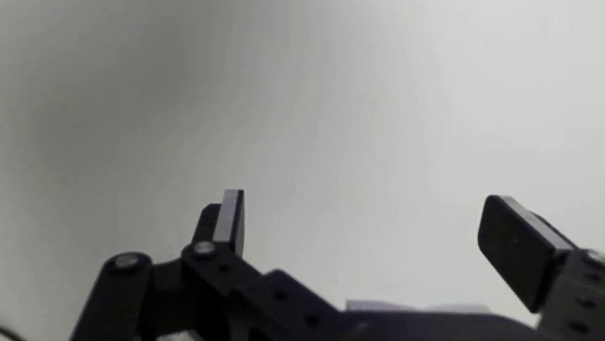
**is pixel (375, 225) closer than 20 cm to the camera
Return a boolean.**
false

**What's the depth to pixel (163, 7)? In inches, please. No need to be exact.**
Pixel (163, 7) sits about 13 in away.

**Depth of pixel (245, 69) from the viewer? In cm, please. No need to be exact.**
Roughly 33 cm.

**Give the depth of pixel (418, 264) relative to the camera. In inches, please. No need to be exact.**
The depth is 15 in.

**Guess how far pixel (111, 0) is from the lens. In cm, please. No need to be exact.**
Roughly 32 cm.

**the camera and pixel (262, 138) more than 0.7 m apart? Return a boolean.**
false

